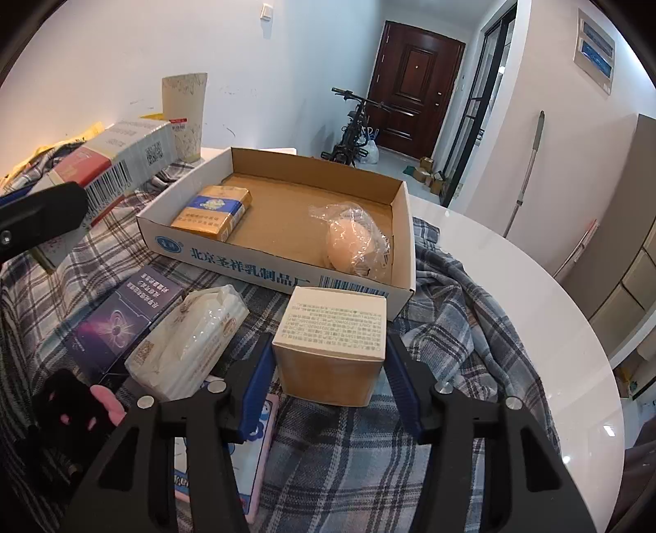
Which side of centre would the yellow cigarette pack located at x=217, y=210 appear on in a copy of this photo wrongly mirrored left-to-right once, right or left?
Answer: right
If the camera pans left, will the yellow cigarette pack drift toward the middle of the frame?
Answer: yes
